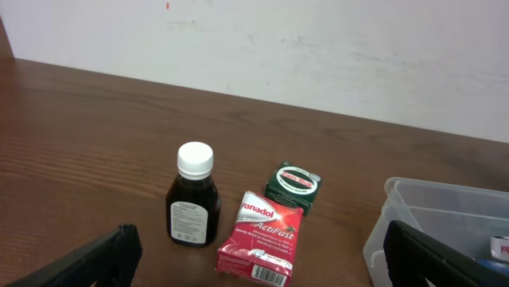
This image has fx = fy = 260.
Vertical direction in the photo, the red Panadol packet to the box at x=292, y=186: up.
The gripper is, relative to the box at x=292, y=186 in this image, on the left.
